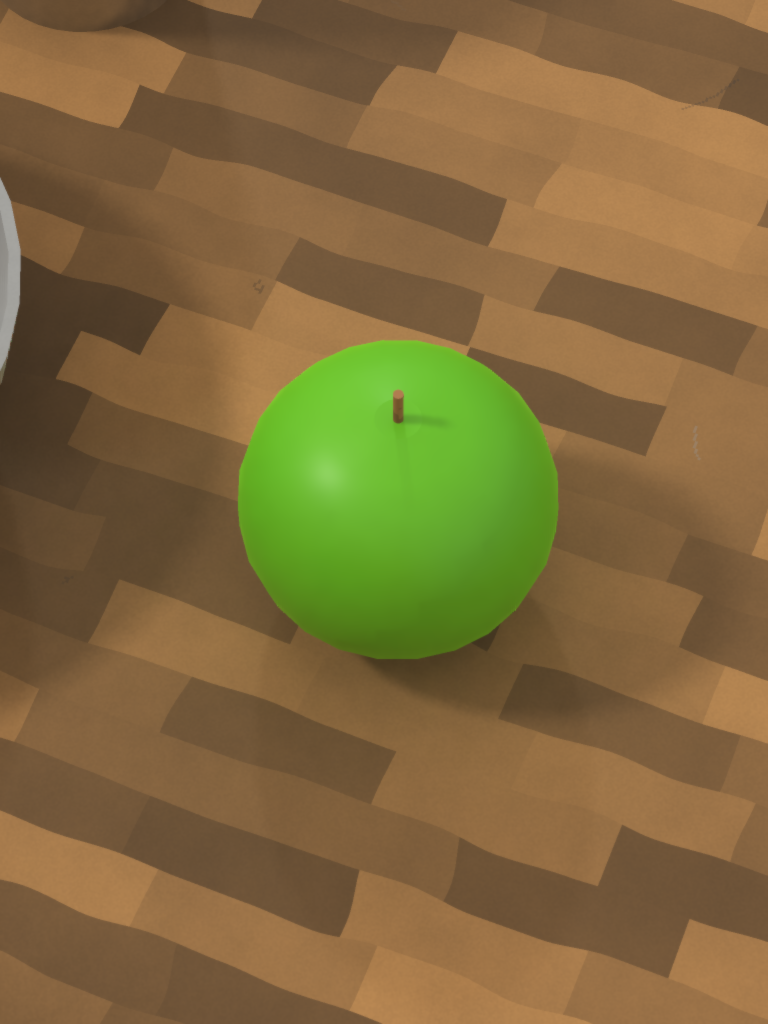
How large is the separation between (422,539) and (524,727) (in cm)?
6.9

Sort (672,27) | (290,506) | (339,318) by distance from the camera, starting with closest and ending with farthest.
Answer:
(290,506)
(339,318)
(672,27)

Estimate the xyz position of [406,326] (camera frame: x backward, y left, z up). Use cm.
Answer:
(-72.9, -0.6, 5.0)

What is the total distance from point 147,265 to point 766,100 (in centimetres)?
18.1

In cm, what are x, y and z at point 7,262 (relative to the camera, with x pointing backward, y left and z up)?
(-67.3, 9.3, 6.2)

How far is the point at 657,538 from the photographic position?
2.278ft

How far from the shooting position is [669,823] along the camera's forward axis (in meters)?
0.653

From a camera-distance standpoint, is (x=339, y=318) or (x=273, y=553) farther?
(x=339, y=318)

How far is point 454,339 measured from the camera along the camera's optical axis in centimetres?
72.7

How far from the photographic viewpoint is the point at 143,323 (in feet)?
2.394

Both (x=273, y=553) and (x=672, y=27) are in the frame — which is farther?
(x=672, y=27)

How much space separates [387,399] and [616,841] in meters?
0.119

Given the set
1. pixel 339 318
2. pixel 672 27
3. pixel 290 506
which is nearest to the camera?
pixel 290 506

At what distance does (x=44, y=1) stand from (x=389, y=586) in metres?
0.238

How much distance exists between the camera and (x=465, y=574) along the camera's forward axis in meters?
0.628

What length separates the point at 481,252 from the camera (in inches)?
29.19

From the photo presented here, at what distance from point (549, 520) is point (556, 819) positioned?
0.236 ft

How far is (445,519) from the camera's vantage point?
622 millimetres

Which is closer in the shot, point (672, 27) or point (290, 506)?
point (290, 506)

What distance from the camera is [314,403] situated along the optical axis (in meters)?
0.636

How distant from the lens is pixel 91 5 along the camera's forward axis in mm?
772

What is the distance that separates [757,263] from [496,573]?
0.505 ft

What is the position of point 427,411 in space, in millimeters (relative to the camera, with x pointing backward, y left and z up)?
(-630, -10, 23)
